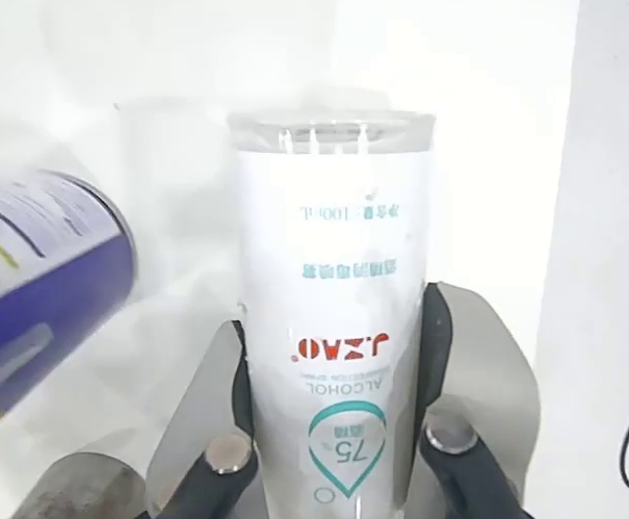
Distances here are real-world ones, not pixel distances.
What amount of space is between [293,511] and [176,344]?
67mm

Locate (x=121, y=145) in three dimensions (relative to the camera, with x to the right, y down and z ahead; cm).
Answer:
(-5.0, -2.9, 13.6)

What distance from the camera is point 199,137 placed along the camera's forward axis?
135 mm

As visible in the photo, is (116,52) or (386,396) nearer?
(386,396)

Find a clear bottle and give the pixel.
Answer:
[330, 242]

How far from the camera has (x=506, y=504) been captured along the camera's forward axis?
0.228ft

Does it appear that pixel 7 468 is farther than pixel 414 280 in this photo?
Yes

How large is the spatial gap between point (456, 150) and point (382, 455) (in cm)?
8.1

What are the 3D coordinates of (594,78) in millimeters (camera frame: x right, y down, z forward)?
(363, -235, 636)

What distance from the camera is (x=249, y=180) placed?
85 mm

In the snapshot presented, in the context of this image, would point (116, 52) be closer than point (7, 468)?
Yes

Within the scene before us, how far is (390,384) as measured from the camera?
0.301 feet

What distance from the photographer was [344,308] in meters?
0.084

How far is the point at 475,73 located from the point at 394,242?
6.9 cm

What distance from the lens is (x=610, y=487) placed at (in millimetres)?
770

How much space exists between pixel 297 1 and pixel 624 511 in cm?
97.6

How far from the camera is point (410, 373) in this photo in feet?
0.314

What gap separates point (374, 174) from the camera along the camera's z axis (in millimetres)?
79
